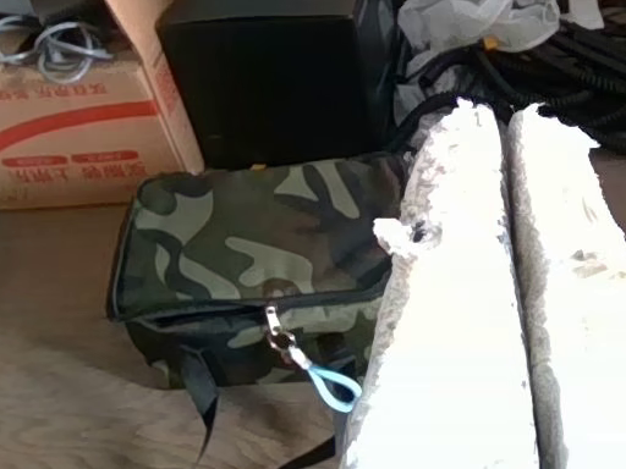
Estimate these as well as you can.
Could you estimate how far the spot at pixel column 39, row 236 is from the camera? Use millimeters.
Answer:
1172 mm
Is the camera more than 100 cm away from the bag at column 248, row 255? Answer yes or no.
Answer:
no
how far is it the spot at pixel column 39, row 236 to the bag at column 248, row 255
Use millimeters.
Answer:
472 mm
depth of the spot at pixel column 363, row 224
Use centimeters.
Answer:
82.2 cm
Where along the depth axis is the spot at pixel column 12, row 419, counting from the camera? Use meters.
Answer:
0.964 m
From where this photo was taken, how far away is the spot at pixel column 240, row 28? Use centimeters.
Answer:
98.6 cm
